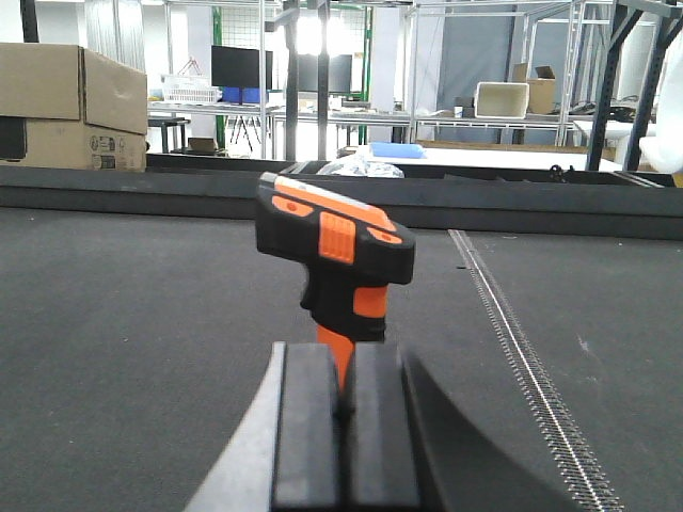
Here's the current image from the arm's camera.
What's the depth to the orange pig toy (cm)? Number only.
Orange pig toy not visible.
